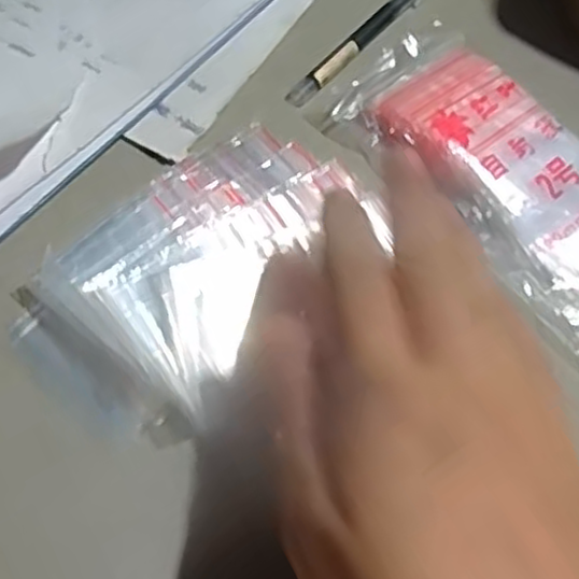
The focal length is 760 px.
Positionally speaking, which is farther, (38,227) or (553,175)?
(553,175)

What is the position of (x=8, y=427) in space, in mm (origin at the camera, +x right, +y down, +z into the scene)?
(-100, 49, 269)

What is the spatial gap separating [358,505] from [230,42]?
24.2 centimetres

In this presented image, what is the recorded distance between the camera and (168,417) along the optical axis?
0.932 ft

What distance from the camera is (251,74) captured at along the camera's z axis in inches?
14.36

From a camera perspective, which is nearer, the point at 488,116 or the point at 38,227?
the point at 38,227

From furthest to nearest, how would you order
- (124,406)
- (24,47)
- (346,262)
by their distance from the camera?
(24,47) → (124,406) → (346,262)

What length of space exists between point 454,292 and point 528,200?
0.12m

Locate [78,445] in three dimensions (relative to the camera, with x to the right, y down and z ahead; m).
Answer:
(-0.075, 0.054, 0.274)

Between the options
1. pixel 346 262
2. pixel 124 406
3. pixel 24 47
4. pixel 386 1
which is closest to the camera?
pixel 346 262

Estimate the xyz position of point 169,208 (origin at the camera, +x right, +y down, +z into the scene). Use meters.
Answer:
(-0.050, -0.033, 0.313)

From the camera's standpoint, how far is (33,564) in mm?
253

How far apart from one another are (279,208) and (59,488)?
138 mm

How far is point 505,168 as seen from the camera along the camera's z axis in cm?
34.9

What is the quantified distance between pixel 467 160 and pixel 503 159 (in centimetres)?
1.7

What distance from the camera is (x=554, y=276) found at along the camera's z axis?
1.119ft

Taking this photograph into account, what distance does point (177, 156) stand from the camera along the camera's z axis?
33.1cm

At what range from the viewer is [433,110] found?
1.162 feet

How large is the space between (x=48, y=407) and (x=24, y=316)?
0.118ft

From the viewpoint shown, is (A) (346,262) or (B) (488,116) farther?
(B) (488,116)

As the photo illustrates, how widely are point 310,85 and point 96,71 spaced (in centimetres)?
10.5

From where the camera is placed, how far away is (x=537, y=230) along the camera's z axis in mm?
345

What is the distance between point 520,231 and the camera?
0.34m
